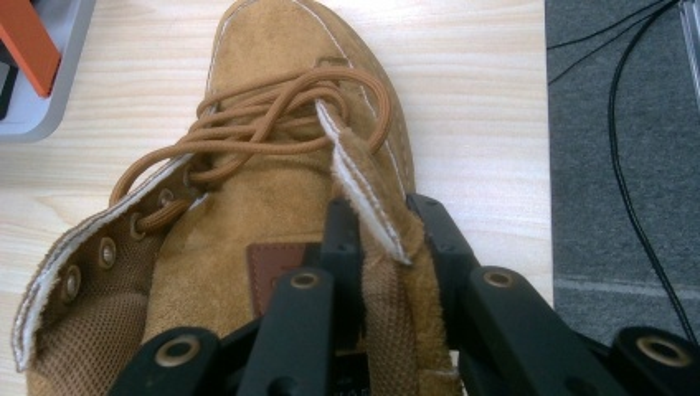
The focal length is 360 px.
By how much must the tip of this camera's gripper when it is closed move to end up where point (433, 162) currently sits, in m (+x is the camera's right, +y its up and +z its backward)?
(0.043, 0.028, -0.110)

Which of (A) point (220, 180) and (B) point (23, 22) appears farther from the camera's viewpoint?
(B) point (23, 22)

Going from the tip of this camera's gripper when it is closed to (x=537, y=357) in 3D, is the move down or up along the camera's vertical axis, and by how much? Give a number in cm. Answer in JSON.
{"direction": "down", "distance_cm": 1.7}

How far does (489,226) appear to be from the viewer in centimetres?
20.7

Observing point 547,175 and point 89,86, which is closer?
point 547,175

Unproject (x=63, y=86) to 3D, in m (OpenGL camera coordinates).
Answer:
(-0.232, 0.090, -0.289)

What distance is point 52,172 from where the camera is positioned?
0.28m

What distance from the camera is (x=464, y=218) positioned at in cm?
21.0

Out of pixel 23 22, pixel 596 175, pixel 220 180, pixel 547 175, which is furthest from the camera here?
pixel 596 175

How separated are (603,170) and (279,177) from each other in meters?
0.93

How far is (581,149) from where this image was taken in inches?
33.72

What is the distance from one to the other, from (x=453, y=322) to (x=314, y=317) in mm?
33

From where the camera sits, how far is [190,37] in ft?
0.93

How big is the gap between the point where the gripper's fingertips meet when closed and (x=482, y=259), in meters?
0.12

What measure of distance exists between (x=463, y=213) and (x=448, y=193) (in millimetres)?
15

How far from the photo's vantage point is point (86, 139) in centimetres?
28.0

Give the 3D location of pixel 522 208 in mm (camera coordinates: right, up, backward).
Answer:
(99, -6, -206)

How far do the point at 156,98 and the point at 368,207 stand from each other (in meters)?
0.26

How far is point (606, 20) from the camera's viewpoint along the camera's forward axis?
2.994 ft

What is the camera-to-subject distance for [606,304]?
777 mm

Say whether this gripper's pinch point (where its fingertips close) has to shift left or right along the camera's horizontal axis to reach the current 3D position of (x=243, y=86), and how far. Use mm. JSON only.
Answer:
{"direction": "left", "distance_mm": 59}

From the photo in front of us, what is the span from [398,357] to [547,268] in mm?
157

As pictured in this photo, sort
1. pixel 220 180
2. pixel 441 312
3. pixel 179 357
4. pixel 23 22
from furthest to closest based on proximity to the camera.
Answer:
pixel 23 22 > pixel 220 180 > pixel 441 312 > pixel 179 357

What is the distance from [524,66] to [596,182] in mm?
770

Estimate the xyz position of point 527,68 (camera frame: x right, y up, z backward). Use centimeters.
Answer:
(11.2, 8.2, -22.5)

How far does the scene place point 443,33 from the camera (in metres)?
0.24

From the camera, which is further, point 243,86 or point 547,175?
point 547,175
